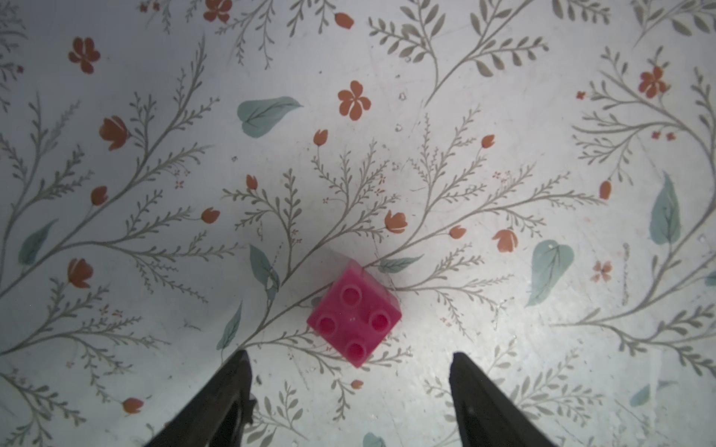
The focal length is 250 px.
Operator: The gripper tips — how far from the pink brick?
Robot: 18 millimetres, roughly.
